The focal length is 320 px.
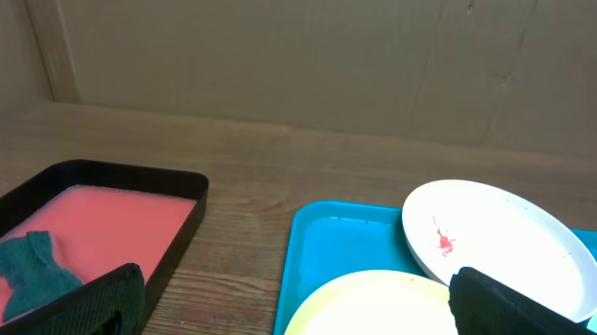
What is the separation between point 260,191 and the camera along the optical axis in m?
0.420

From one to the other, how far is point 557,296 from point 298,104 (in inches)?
18.28

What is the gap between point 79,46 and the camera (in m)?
0.589

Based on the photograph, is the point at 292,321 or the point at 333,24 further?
the point at 333,24

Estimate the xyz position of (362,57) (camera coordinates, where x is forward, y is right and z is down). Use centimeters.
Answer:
(55.9, 11.3, -19.3)

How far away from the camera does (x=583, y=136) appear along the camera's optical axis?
0.590 metres

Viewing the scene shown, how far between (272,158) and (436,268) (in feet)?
0.948

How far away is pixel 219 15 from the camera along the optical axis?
1.787ft

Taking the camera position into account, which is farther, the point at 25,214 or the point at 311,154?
the point at 311,154

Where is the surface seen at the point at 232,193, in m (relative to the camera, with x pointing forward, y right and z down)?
(0.411, -0.085, 0.033)

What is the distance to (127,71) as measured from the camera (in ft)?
1.979

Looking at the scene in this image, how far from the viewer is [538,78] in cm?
55.0

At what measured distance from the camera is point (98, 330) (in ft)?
0.246

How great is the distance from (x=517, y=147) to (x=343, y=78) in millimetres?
366

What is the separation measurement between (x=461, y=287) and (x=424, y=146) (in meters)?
0.532

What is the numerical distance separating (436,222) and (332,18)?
374 millimetres

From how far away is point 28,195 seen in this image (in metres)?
0.324

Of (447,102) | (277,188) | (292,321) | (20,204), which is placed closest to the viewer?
(292,321)

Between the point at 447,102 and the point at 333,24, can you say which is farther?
the point at 447,102

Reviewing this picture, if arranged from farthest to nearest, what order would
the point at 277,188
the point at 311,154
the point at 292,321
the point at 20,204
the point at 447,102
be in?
the point at 447,102 → the point at 311,154 → the point at 277,188 → the point at 20,204 → the point at 292,321

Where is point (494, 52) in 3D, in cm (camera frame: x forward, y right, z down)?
(53.7, 33.4, -19.7)

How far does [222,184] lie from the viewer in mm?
427

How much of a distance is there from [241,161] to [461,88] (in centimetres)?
41.2
